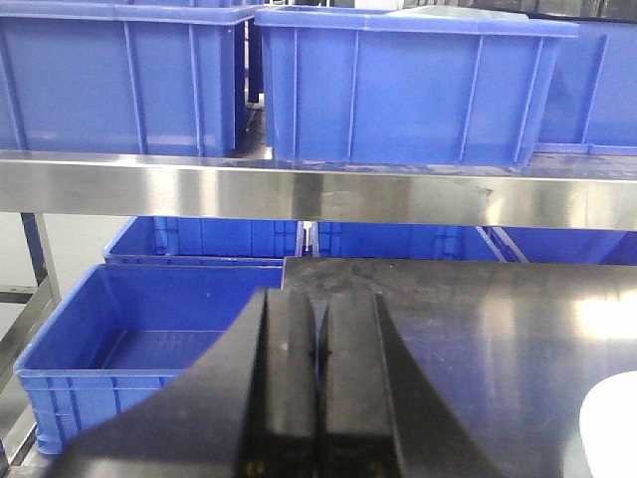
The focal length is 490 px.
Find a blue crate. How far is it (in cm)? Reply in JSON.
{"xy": [459, 100], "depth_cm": 55.9}
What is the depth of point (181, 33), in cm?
51.2
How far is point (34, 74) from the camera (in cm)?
52.6
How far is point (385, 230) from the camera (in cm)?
131.4
